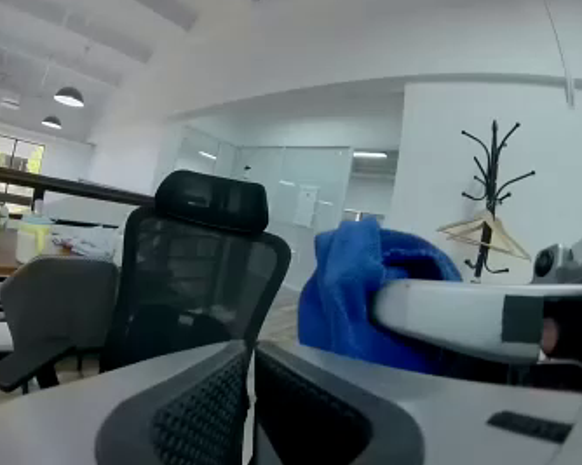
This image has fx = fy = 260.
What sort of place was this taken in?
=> It looks like a bright office with white walls and glass partitions.
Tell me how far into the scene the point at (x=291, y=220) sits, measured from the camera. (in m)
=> 4.35 m
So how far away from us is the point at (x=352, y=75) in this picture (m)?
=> 1.79 m
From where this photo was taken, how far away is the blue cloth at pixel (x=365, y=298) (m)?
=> 0.13 m
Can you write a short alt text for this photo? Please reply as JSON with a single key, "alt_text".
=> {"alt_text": "View past black gripper fingers over a pale tabletop, with a black mesh office chair, a fuzzy blue cloth and a black coat stand in a bright room."}
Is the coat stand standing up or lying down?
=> Standing upright
